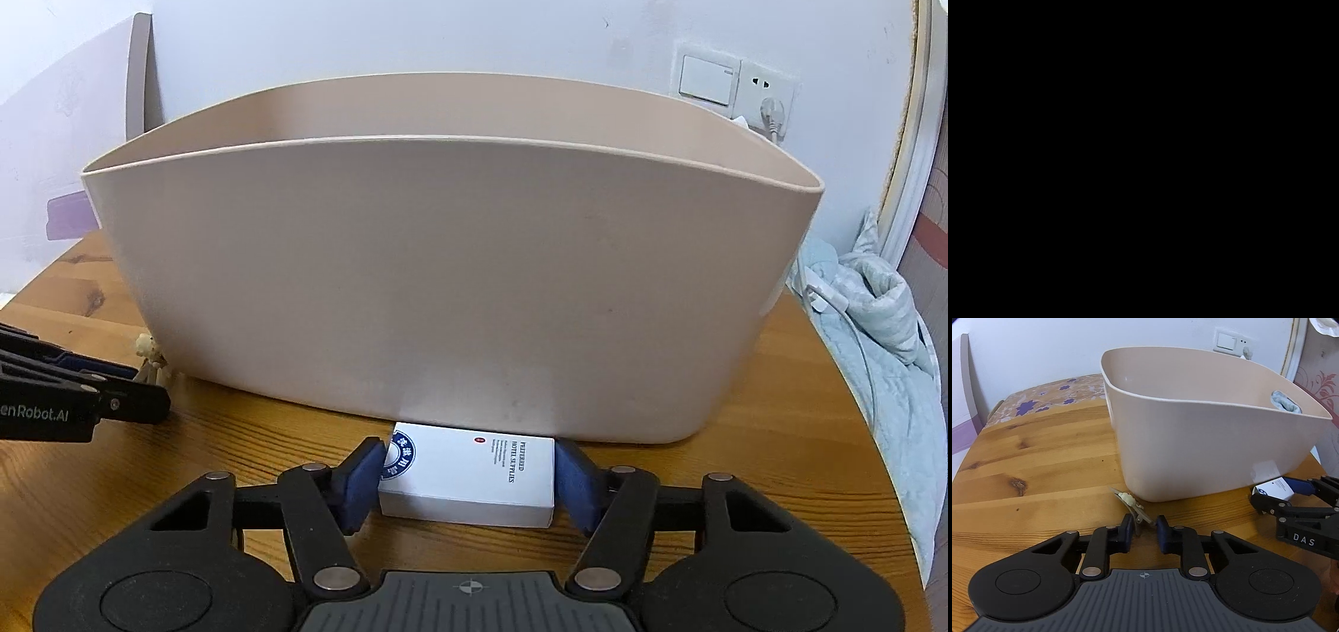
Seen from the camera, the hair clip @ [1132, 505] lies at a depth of 167 mm.
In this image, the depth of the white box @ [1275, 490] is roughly 177 mm.
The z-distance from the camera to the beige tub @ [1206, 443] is 114 mm.
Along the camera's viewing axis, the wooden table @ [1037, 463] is 221 mm out.
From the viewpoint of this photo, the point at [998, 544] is 140 mm away.
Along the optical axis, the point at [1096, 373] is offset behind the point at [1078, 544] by 377 mm.
